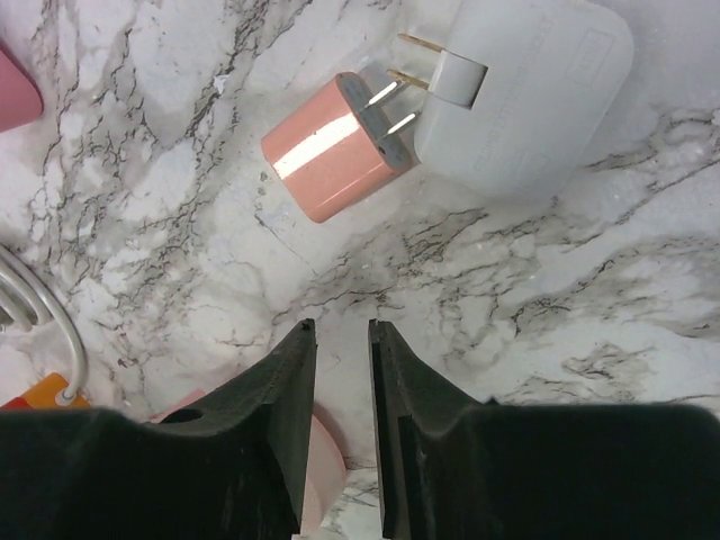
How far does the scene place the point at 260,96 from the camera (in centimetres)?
19.3

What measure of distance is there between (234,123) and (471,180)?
0.374ft

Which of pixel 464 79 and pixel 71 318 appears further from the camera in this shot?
pixel 71 318

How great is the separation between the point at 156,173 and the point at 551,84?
0.642 feet

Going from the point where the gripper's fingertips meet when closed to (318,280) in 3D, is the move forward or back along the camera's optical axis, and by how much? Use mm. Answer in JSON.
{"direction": "forward", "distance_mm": 78}

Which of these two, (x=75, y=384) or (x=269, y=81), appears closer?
(x=269, y=81)

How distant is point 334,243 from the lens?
21.4 cm

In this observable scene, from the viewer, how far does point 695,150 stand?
14.5cm

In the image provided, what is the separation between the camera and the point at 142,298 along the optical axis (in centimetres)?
28.8

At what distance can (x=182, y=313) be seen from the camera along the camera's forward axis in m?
0.279

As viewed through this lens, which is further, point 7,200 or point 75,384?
point 75,384

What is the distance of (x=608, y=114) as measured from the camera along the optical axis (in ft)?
0.492

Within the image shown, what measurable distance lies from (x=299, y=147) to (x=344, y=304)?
3.53 inches

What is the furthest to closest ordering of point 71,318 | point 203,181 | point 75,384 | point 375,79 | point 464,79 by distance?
point 75,384, point 71,318, point 203,181, point 375,79, point 464,79

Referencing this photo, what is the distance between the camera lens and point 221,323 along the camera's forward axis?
0.887 ft

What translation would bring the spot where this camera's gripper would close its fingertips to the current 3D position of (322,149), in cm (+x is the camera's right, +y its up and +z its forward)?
(-0.9, 6.6, 1.5)

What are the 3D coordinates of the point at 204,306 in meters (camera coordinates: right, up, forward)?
(-0.097, -0.020, 0.269)

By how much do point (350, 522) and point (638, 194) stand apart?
286 mm

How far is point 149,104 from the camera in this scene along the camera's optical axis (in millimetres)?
217

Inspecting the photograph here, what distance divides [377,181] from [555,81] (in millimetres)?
67

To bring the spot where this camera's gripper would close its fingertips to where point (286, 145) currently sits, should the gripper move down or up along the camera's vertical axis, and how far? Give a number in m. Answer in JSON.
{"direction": "up", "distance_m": 0.068}

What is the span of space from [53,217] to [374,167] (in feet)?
0.788

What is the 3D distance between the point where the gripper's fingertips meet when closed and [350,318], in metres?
0.082

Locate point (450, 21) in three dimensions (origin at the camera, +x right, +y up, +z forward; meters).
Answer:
(0.031, 0.089, 0.155)

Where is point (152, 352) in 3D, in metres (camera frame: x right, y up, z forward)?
(-0.150, -0.056, 0.311)

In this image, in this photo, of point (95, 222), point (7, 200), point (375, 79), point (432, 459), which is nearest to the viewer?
point (432, 459)

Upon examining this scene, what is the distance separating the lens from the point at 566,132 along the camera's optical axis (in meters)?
0.145
